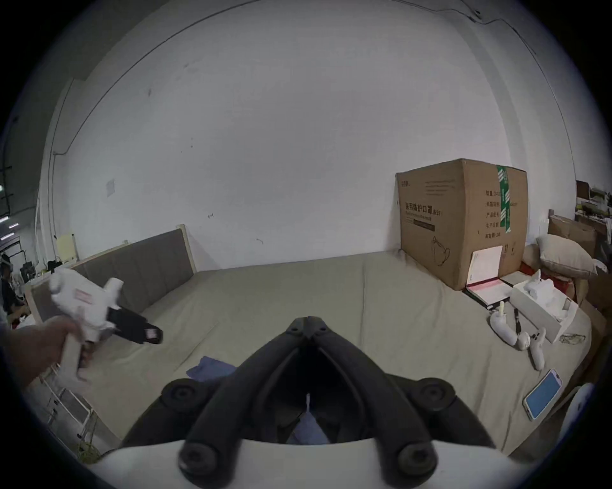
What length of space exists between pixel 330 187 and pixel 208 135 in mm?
929

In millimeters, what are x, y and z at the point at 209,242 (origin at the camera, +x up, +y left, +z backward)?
(20, 693, -1190)

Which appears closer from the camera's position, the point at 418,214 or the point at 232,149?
the point at 418,214

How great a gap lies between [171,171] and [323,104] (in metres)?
1.19

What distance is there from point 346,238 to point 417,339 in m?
0.80

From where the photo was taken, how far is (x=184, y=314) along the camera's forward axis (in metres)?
0.64

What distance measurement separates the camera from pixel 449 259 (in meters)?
0.58

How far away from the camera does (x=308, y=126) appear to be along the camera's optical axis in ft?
3.14

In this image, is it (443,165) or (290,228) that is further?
(290,228)

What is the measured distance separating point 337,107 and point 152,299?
159.3 cm

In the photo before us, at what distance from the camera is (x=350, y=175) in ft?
3.37

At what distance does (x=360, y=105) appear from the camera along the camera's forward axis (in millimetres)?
890

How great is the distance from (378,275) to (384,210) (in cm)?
48.0

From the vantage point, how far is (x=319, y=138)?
97.7cm

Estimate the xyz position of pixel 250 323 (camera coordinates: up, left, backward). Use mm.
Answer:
(-272, 193, -568)

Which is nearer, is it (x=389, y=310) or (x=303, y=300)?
(x=389, y=310)

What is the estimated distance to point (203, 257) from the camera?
122.3cm

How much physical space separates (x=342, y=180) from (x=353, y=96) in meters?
0.59

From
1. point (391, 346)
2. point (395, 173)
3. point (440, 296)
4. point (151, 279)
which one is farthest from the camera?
point (395, 173)

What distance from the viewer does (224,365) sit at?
1.242ft

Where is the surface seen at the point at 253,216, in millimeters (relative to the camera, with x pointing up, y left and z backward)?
(184, 338, -1126)

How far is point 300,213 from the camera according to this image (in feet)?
3.62

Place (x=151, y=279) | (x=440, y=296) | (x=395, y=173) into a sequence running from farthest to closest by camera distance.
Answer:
(x=395, y=173), (x=151, y=279), (x=440, y=296)
